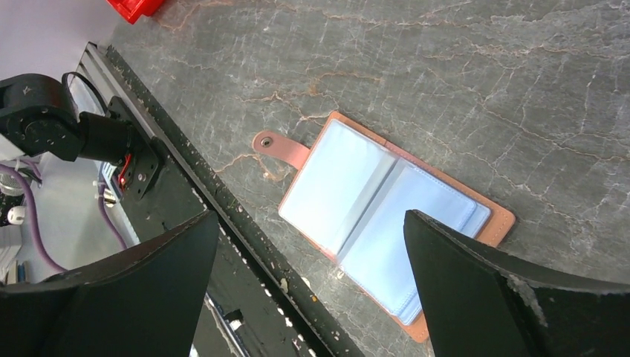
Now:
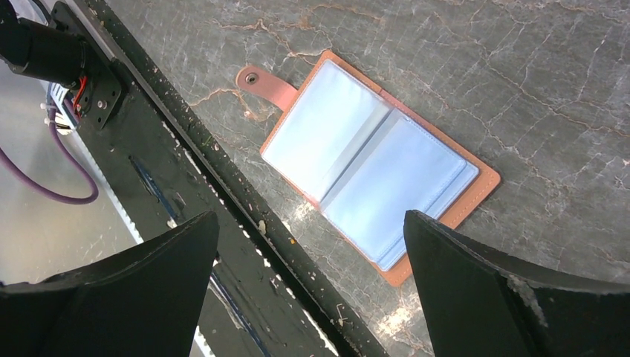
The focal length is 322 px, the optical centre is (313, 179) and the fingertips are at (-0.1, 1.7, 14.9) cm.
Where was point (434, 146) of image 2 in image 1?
[442, 190]
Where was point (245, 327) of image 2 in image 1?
out of view
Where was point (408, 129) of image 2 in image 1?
[415, 175]
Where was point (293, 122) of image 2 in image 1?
[306, 178]
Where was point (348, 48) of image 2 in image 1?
[353, 108]
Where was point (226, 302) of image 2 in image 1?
out of view
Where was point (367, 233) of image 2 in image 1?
[385, 284]
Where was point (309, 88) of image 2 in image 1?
[318, 146]
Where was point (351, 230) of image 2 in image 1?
[369, 283]
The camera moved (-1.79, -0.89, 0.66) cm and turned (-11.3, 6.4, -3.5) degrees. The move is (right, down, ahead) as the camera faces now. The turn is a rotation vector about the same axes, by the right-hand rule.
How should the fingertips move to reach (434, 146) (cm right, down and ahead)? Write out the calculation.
In image 1: (442, 190)
Lens distortion: small
With the camera's turn undone = (442, 190) rotated by (11.3, -6.4, 3.5) degrees = (404, 133)
Parallax in x = 404 - 434 = -30 px
Pixels from centre = 404 - 313 = 91 px
Depth = (focal length * move right - pixels from centre * move ahead) / parallax = (322 * (-1.79) - 91 * 0.66) / (-30) = (-576.38 - 60.06) / (-30) = -636.44 / (-30) = 21.2 cm
Right of the camera = (x - centre x) * depth / focal length = (434 - 313) * 21.2 / 322 = 8.0 cm
Down from the camera = (y - centre y) * depth / focal length = (146 - 179) * 21.2 / 322 = -2.2 cm
Offset = (right, down, depth) - fingertips = (8.0, -2.2, 21.2) - (-0.1, 1.7, 14.9) = (8.1, -3.9, 6.3) cm
Between the fingers? no
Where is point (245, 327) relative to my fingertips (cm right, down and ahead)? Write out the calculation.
In image 1: out of view, so can't triangulate
Depth by eye ≈ 29.2 cm
Right of the camera = (x - centre x) * depth / focal length = (245 - 313) * 29.2 / 322 = -6.2 cm
Down from the camera = (y - centre y) * depth / focal length = (327 - 179) * 29.2 / 322 = 13.4 cm
Offset = (right, down, depth) - fingertips = (-6.2, 13.4, 29.2) - (-0.1, 1.7, 14.9) = (-6.1, 11.7, 14.3) cm
Between the fingers? no
